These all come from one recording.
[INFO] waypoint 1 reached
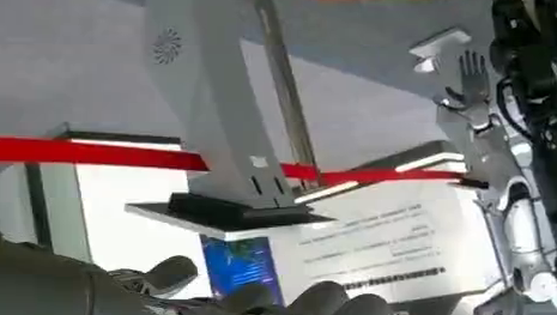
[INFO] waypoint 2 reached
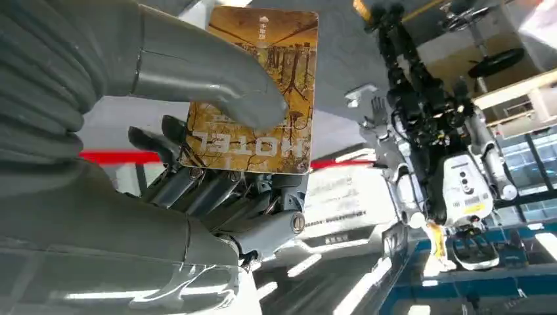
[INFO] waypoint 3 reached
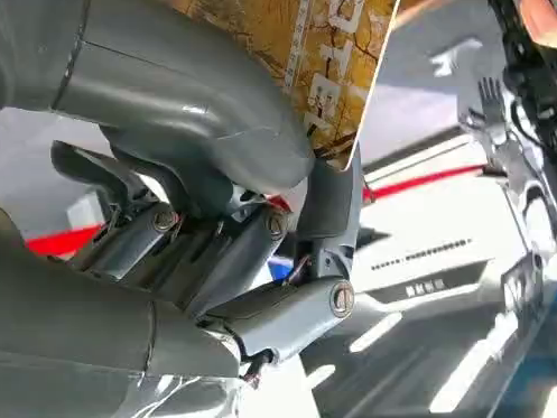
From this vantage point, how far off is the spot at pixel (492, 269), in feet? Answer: Roughly 22.6 ft.
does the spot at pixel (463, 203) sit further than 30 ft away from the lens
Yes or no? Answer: No.
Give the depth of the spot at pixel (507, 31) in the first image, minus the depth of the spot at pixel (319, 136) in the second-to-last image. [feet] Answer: -10.7 ft.
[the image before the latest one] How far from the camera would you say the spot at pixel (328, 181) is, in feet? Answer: Roughly 24.4 ft.
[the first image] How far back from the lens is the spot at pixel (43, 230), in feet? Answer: Roughly 11.1 ft.
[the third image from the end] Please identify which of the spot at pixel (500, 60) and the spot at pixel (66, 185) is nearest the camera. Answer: The spot at pixel (500, 60).
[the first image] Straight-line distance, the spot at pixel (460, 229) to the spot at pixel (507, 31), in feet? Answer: Roughly 17.8 ft.
